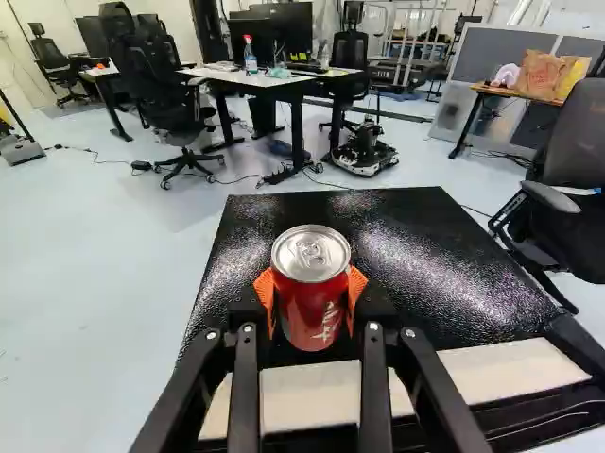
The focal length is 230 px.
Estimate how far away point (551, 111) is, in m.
2.254
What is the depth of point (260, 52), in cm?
173.3
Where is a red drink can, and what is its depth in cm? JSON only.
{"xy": [312, 307], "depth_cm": 15.6}
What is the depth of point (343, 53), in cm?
209.6
